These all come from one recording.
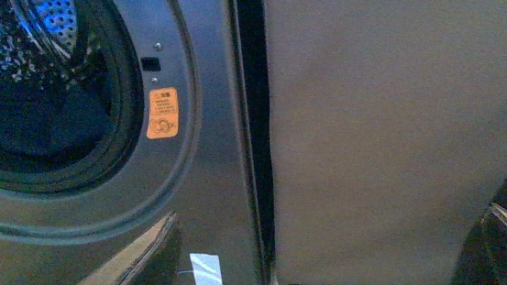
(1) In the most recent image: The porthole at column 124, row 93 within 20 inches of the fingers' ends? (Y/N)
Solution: Y
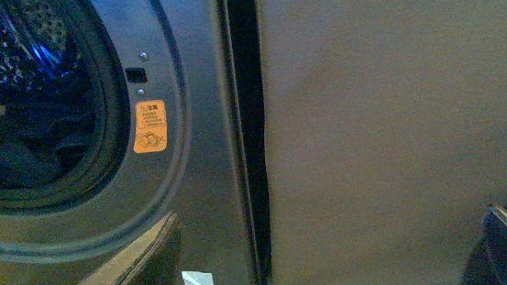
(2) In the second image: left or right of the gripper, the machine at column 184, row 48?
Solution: Left.
